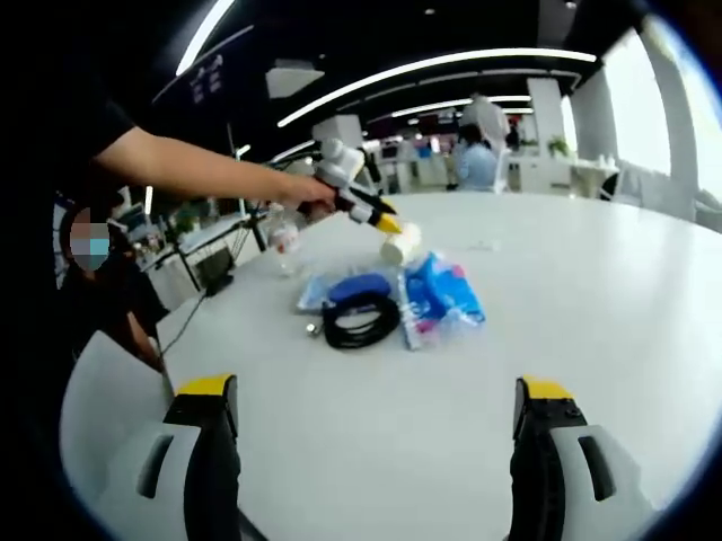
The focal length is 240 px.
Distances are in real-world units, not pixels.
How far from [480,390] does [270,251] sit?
776 millimetres

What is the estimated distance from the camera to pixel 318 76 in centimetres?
249.0

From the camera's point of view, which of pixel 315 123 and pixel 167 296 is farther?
pixel 315 123

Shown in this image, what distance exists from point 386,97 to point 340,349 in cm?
614.6

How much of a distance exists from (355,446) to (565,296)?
13.39 inches

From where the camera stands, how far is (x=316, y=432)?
0.194 meters

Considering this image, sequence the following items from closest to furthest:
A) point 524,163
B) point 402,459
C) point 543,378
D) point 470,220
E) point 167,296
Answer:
point 402,459
point 543,378
point 470,220
point 167,296
point 524,163

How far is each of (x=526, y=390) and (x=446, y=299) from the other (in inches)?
7.60

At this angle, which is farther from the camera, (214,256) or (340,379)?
(214,256)

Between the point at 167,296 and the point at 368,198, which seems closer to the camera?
the point at 368,198

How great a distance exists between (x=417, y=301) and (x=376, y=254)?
0.254m

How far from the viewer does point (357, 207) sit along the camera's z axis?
0.377m

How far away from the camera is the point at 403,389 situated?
225 millimetres

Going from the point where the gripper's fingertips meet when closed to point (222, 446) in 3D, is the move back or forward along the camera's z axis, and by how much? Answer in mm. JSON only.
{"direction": "back", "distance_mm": 74}

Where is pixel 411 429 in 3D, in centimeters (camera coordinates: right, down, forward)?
(3.5, 14.1, 18.1)

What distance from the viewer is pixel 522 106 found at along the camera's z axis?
357.5 cm

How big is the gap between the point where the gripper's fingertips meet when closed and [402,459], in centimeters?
10.6

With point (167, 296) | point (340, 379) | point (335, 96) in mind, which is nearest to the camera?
point (340, 379)

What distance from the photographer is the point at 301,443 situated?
0.183 m

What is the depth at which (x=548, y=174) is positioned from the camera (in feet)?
6.947

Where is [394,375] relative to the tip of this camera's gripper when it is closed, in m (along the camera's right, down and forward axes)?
(0.013, 0.055, 0.116)

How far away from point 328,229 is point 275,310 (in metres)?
0.499

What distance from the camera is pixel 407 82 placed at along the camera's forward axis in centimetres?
389.5

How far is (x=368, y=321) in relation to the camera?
337mm

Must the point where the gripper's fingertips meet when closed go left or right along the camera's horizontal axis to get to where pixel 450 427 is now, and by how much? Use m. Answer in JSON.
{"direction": "right", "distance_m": 0.059}

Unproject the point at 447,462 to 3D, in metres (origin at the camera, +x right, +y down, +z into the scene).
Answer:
(0.061, 0.154, 0.143)

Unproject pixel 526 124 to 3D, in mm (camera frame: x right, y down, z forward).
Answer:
(3485, -3397, 3765)
